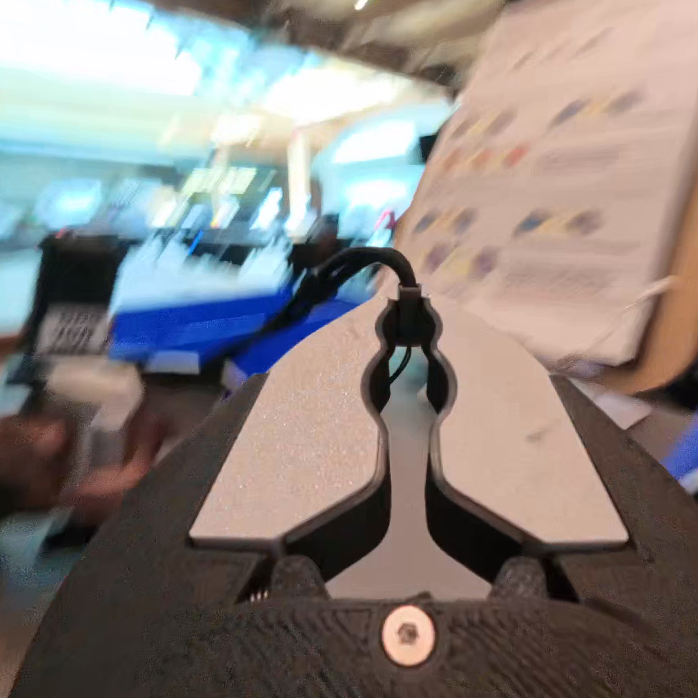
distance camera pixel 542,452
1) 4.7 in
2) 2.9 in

2

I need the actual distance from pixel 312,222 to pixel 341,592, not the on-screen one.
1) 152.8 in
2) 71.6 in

1

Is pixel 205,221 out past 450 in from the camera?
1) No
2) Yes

1

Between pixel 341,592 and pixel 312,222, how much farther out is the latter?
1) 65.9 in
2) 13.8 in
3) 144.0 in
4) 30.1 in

3

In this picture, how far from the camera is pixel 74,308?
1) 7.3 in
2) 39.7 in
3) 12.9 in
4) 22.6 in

3

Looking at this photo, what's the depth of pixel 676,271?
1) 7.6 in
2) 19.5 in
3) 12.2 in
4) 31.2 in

3

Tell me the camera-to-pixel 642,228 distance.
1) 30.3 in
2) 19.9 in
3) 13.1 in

3

